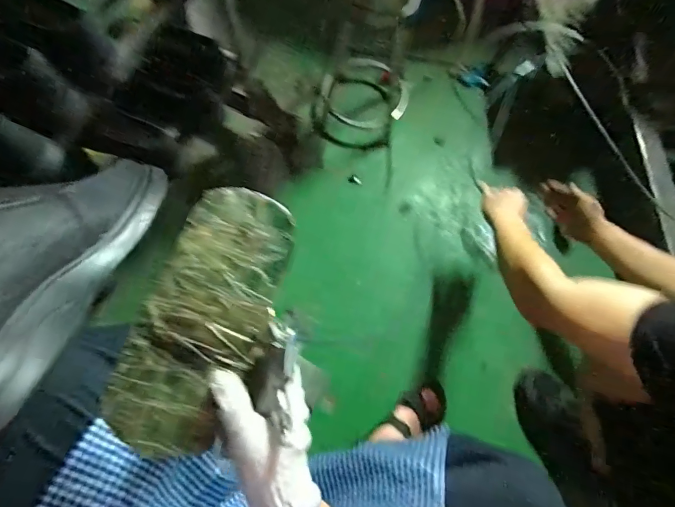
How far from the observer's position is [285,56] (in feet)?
3.93

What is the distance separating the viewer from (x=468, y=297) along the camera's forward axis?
105.4 centimetres

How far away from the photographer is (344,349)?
3.537 ft

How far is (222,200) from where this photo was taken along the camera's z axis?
1.254ft

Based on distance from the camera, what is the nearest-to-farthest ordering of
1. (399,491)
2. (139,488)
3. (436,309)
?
(139,488) < (399,491) < (436,309)

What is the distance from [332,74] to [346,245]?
1.741ft

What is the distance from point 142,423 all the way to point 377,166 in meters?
1.01

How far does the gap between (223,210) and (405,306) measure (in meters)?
0.74

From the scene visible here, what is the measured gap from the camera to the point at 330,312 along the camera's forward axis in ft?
3.67

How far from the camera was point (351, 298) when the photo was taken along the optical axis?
1.11 meters

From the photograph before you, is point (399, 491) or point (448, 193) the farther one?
point (448, 193)

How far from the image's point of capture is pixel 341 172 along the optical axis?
1212 millimetres

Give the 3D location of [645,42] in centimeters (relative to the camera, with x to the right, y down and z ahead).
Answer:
(86.2, -58.8, 112.6)

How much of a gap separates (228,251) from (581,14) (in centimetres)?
129.4

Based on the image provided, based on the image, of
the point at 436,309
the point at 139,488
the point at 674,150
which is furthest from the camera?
the point at 674,150

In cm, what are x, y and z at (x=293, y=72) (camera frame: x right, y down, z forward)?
(-13.4, -55.1, 122.8)

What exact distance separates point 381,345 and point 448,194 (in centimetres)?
48.0

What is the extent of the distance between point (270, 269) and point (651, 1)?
1364mm

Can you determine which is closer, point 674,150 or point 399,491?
point 399,491

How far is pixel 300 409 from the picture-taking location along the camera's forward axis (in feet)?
1.14

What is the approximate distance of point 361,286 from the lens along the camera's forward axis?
43.64 inches

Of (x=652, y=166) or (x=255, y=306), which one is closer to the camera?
(x=255, y=306)

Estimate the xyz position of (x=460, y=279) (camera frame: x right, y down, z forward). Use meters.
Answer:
(0.328, 0.068, 1.073)
